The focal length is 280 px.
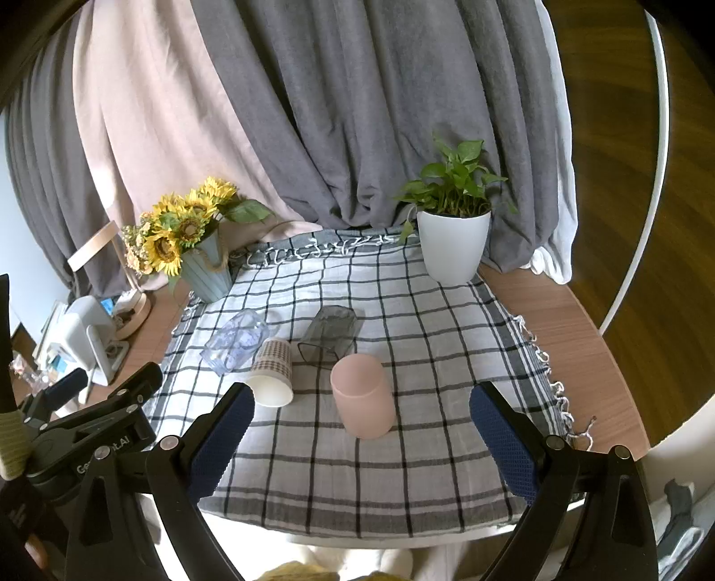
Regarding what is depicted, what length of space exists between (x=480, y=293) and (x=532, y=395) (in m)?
0.22

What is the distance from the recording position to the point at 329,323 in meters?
0.48

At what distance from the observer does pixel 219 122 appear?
0.47m

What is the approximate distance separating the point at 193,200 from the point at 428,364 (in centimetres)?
55.3

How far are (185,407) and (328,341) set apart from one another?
28.3 centimetres

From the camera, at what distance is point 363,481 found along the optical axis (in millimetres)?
283

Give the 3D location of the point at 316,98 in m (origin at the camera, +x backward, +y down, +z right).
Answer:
(-0.428, -0.415, -0.086)

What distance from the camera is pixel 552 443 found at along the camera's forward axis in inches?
2.41

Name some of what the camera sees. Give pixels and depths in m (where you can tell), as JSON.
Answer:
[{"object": "clear bluish cup", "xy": [236, 342]}, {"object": "pink cup", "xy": [363, 395], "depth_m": 0.263}, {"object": "dark grey cup", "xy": [329, 333], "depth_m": 0.464}, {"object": "patterned paper cup", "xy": [273, 373], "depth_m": 0.349}]

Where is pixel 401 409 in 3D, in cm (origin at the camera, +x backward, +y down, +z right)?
(-35.1, 13.8, 5.7)

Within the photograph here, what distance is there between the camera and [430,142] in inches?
19.02

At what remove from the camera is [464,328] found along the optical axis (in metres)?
0.43

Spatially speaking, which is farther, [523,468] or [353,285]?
[353,285]

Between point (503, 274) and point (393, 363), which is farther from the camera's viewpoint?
point (503, 274)

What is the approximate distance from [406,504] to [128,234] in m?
0.67

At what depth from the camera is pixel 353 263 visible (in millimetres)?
605

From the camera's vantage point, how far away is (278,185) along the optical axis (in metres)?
0.63
